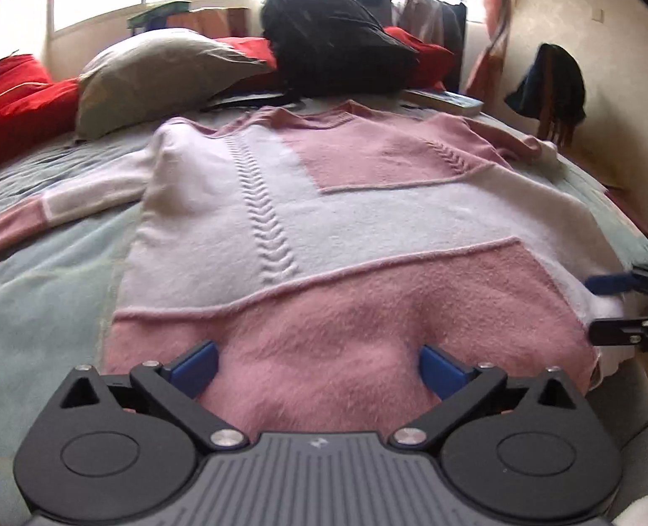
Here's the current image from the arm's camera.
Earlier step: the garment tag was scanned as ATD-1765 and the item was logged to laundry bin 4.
Is the point at (211, 50) or the point at (155, 465) the nearer one? Answer: The point at (155, 465)
How far apart, point to point, are the point at (211, 50) and the pillow at (163, 75)? Round it. Answer: ~5 inches
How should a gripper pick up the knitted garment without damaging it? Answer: Grip gently, avoid snagging the knit
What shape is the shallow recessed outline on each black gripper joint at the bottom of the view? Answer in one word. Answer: Oval
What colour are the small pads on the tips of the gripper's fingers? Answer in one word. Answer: Blue
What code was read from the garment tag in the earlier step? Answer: ATD-1765
What distance separates the sweater at (343, 224) from the camera? Round it. Answer: ~9 inches
